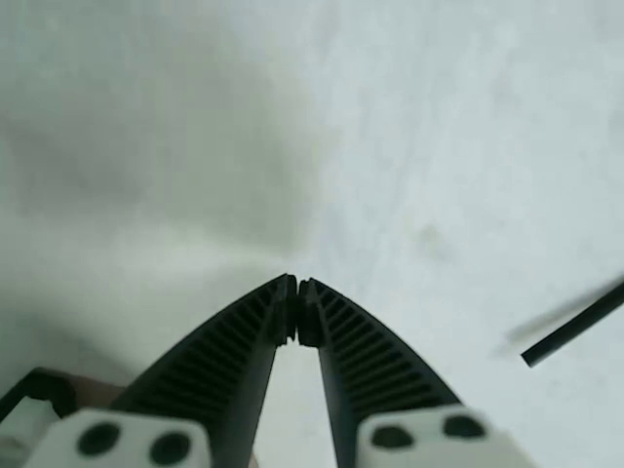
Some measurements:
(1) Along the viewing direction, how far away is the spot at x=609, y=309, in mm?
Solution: around 137 millimetres
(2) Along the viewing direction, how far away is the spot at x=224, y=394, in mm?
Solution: around 86 millimetres
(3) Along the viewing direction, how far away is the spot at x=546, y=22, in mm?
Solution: around 109 millimetres
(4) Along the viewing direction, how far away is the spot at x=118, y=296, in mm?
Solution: around 146 millimetres
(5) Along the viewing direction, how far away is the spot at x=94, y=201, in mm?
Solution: around 132 millimetres
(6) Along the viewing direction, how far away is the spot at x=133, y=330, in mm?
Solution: around 152 millimetres
